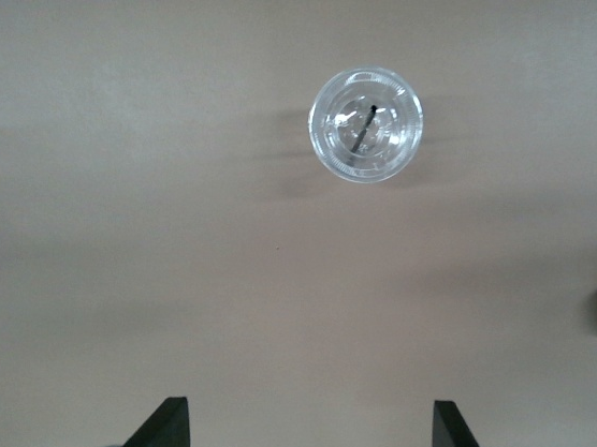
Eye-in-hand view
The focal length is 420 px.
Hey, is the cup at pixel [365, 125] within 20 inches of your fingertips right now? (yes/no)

Yes

